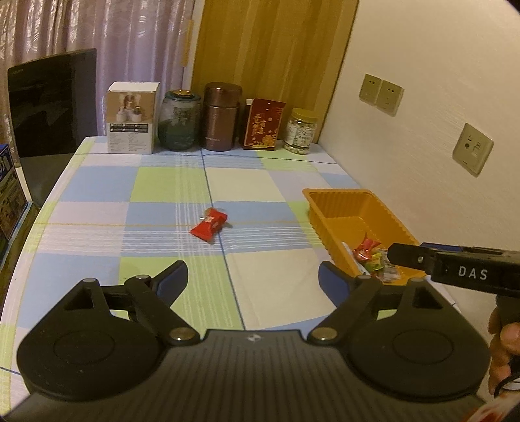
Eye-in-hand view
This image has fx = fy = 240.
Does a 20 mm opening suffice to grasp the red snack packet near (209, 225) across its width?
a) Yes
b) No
b) No
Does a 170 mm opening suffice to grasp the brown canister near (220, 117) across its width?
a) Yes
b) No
a) Yes
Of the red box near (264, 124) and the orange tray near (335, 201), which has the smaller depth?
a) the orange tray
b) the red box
a) the orange tray
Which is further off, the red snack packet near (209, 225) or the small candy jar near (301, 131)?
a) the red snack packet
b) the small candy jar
b) the small candy jar
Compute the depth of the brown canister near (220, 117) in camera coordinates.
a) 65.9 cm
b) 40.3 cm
a) 65.9 cm
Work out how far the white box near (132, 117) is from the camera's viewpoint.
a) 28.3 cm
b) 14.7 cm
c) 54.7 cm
c) 54.7 cm
